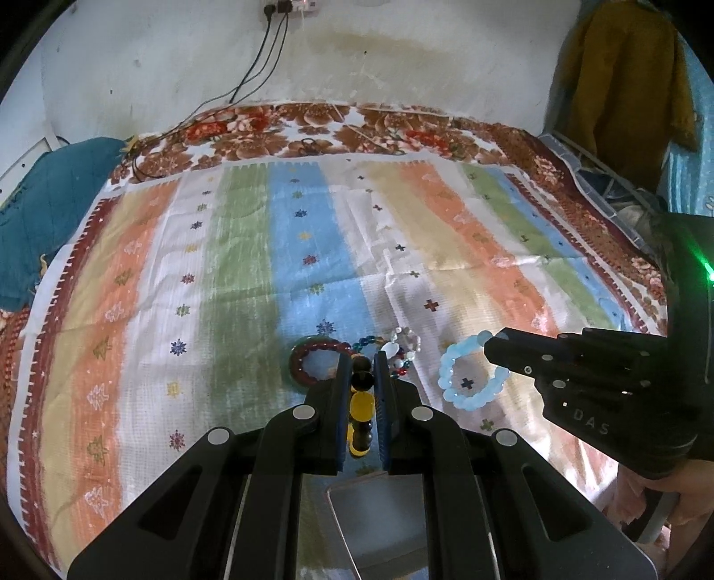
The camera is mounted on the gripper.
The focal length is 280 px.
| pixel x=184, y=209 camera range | 17.1 inches |
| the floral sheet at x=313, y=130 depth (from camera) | 27.3 inches |
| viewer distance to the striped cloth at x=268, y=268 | 14.8 inches |
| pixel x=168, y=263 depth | 13.9 inches |
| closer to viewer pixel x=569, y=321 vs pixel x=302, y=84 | pixel x=569, y=321 |
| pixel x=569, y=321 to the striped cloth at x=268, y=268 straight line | 20.2 inches |
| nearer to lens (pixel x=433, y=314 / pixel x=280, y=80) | pixel x=433, y=314 |
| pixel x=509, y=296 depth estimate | 15.8 inches |
